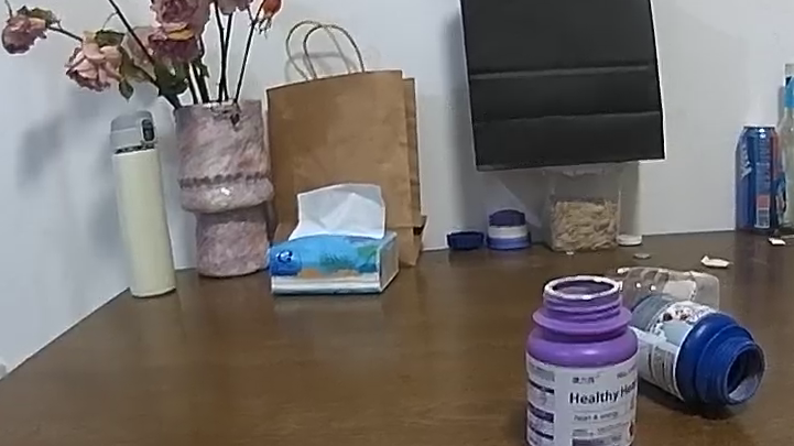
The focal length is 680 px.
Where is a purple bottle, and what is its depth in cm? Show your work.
Pixel: (583, 341)
Endpoints: (526, 373), (635, 374)
Apparent size = √((635 − 526)² + (374 − 373)²) = 109 px
Physical size ≈ 6.0 cm
Depth = focal length × physical size / apparent size = 680 × 6.0 / 109 = 37.4 cm
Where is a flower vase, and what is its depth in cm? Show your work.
Pixel: (223, 142)
Endpoints: (181, 192), (272, 186)
Apparent size = √((272 − 181)² + (192 − 186)²) = 91 px
Physical size ≈ 12.7 cm
Depth = focal length × physical size / apparent size = 680 × 12.7 / 91 = 94.9 cm
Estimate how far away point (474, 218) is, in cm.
101.4
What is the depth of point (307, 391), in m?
0.514
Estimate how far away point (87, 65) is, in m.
0.748
